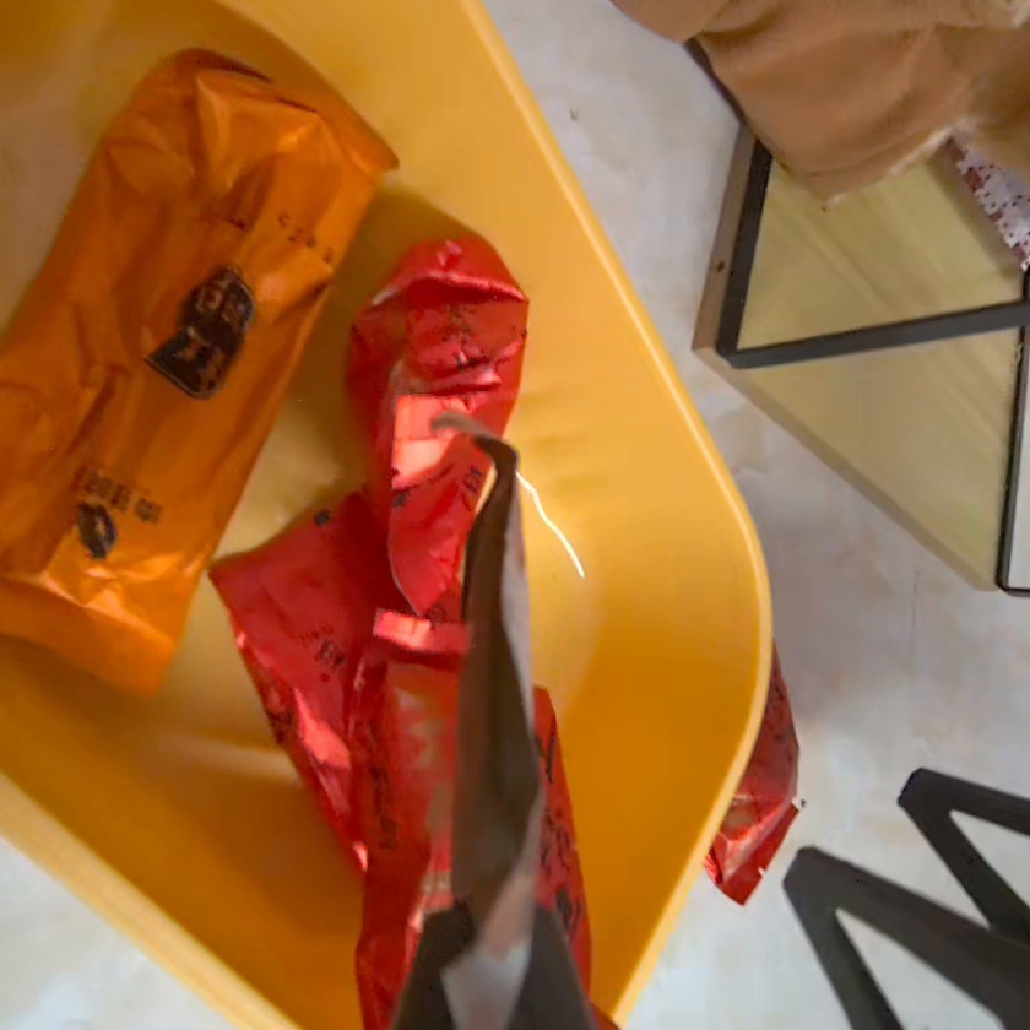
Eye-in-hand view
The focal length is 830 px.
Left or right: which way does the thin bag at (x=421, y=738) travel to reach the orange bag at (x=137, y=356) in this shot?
Left.
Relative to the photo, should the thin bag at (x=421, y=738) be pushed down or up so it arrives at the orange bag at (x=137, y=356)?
Up.
